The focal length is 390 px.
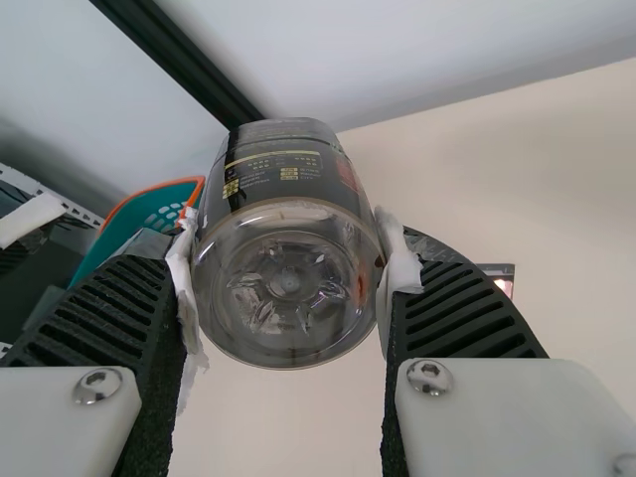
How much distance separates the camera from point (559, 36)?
38.2cm

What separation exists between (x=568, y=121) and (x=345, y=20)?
0.841 ft

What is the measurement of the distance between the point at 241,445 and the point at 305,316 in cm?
32.8

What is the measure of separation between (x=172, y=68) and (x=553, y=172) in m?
0.469

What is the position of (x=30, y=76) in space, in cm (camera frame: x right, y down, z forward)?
(-53.3, -30.0, 71.3)

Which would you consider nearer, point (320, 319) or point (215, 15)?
point (320, 319)

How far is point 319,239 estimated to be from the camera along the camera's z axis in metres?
0.106

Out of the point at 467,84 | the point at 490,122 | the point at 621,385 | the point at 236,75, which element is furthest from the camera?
the point at 236,75

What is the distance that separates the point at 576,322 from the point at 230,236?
26.5 centimetres

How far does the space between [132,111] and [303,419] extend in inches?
24.96

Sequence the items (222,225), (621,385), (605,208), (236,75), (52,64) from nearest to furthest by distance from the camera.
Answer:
(222,225)
(621,385)
(605,208)
(236,75)
(52,64)

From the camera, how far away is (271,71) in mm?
534

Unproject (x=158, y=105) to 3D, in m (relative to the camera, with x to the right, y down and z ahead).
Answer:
(-0.280, -0.232, 0.677)

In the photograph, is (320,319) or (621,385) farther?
(621,385)

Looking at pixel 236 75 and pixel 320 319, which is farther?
pixel 236 75

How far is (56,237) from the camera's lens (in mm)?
1065

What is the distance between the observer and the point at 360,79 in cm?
50.2

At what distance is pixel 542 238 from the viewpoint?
1.004 feet

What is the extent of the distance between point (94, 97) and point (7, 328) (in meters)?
0.600

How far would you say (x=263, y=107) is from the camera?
0.605 metres

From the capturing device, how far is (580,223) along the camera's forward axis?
0.967 feet

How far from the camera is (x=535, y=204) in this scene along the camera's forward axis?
32.3 centimetres

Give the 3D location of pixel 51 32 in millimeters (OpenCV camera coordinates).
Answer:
(-409, -315, 589)
